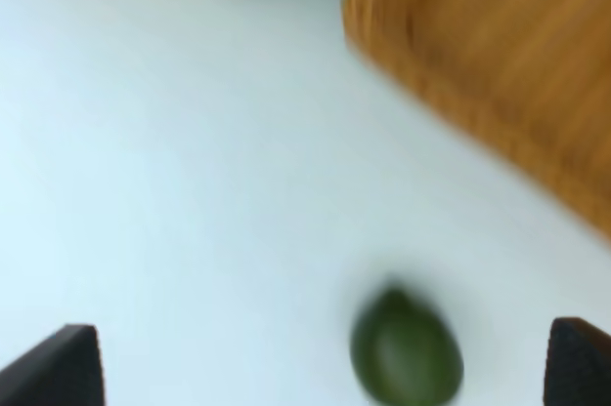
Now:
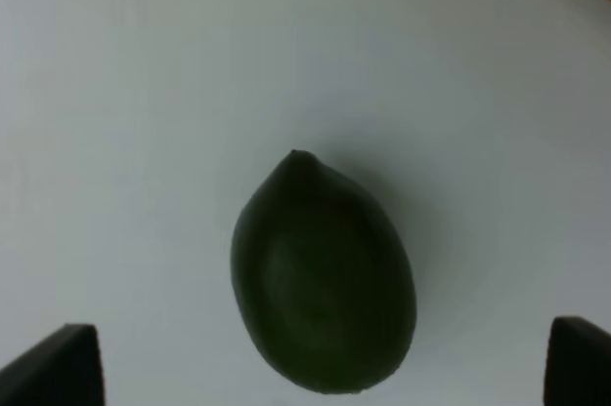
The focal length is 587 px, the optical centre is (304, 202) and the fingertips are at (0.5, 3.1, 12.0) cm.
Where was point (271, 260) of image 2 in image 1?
[380, 340]
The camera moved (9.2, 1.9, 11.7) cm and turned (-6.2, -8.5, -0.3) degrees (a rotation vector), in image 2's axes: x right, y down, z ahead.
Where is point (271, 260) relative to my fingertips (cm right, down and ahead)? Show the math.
Match in image 1: (380, 340)
Lens distortion: small
Without the rotation = (380, 340) rotated by (6.2, 8.5, 0.3) degrees = (468, 278)
Shift in x = 468 - 271 = 197 px
Pixels from centre = 468 - 304 = 164 px
Depth = (focal length · move right - pixels from centre · move ahead) / shift = (587 · 9.2 - 164 · 11.7) / 197 = (5400.4 - 1918.8) / 197 = 3481.6 / 197 = 17.7 cm
Right of the camera = (x - centre x) · depth / focal length = (271 - 304) · 17.7 / 587 = -1.0 cm
Down from the camera = (y - centre y) · depth / focal length = (260 - 202) · 17.7 / 587 = 1.7 cm
Offset = (right, down, depth) - fingertips = (-1.0, 1.7, 17.7) - (0.5, 3.1, 12.0) = (-1.5, -1.4, 5.7) cm
Between the fingers? no
